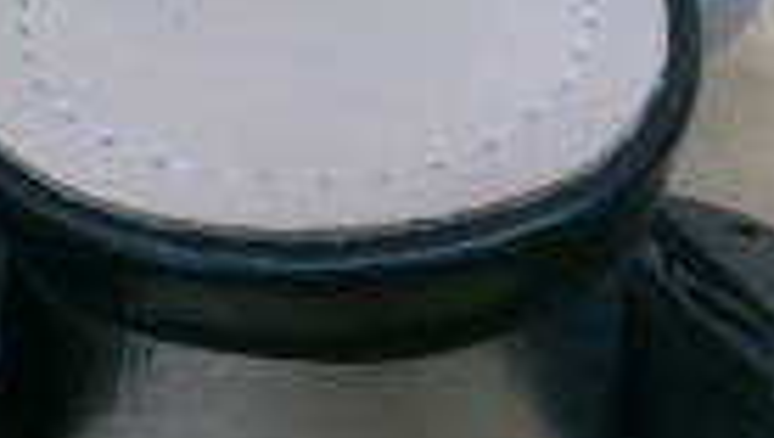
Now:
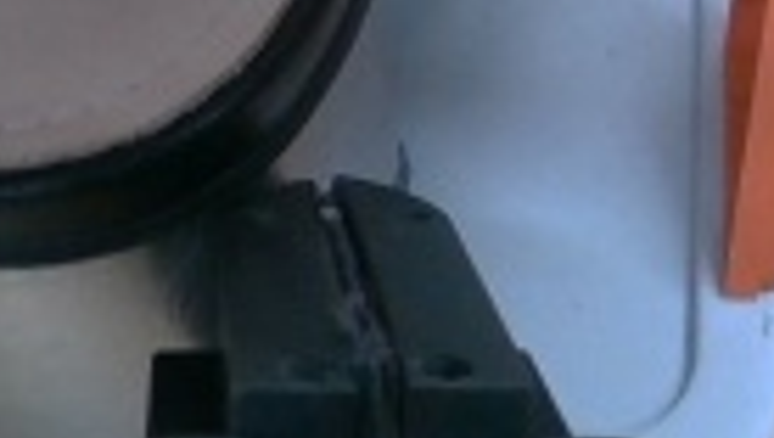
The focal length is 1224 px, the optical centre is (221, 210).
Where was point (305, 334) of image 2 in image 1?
on the gripper
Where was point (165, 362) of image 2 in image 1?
on the gripper
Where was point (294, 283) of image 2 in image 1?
on the gripper
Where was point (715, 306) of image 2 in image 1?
out of view
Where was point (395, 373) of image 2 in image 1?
on the gripper
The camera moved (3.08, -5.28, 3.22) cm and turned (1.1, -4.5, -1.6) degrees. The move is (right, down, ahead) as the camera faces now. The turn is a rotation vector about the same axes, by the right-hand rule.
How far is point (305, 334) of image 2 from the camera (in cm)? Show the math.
In image 1: it moves with the camera, so can't triangulate
Depth ≈ 8.1 cm
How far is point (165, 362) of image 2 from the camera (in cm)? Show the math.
In image 1: it moves with the camera, so can't triangulate
Depth ≈ 8.7 cm
